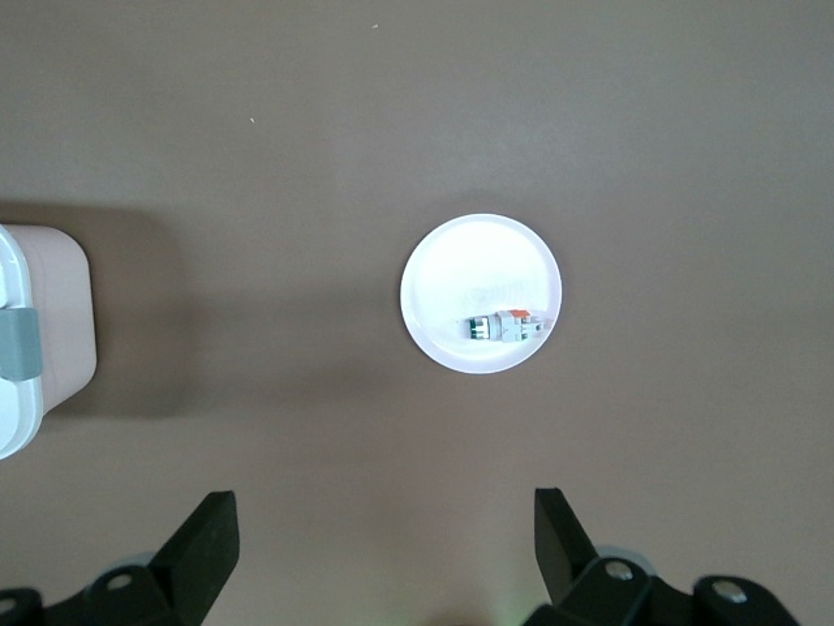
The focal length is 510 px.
### Is the small white plate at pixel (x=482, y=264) on the gripper's right or left side?
Going by the photo, right.

### What is the remaining forward travel for the fingers to reach the small white plate?
Roughly 17.0 inches ahead of the tips.

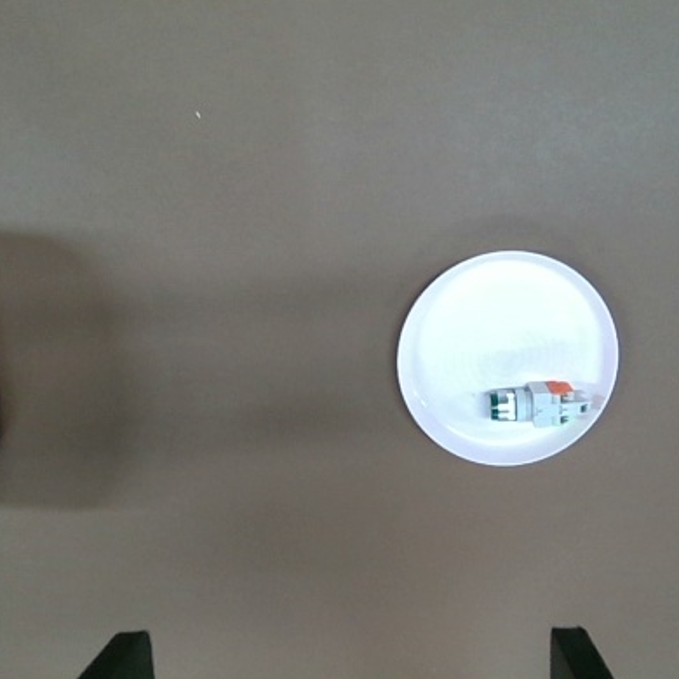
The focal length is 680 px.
### Is the small white plate at pixel (x=510, y=319) on the gripper's right or left side?
Going by the photo, right.

### What is the remaining forward travel for the fingers to reach the small white plate at pixel (x=510, y=319)?
Roughly 16.5 inches ahead of the tips.

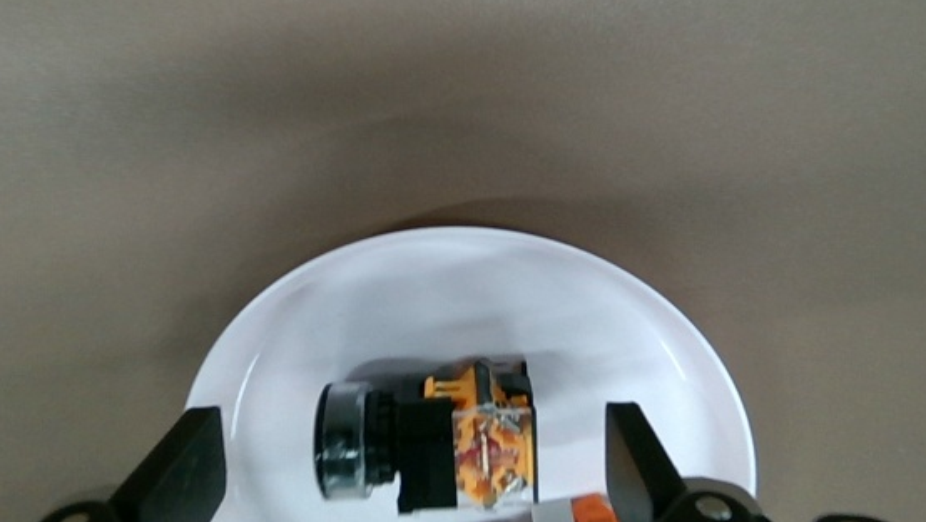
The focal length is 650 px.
### What is the remaining forward travel for the fingers to reach the small white plate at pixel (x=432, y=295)?
Roughly 1.8 inches ahead of the tips.

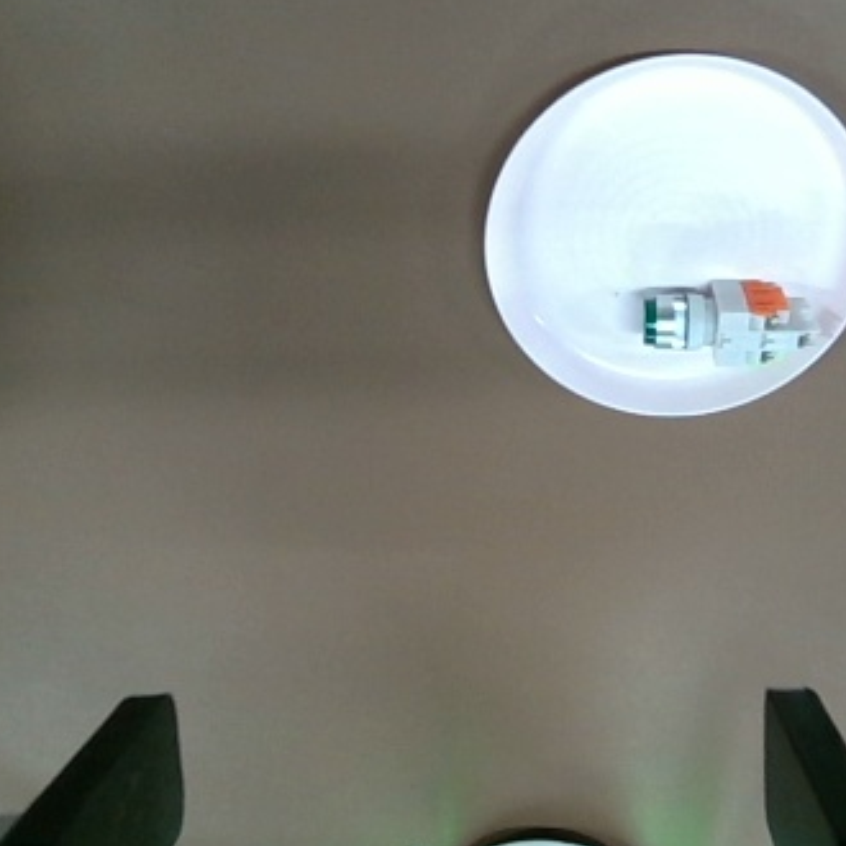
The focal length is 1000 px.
### What is the remaining forward travel for the fingers to reach the small white plate at pixel (x=683, y=170)?
Roughly 12.6 inches ahead of the tips.

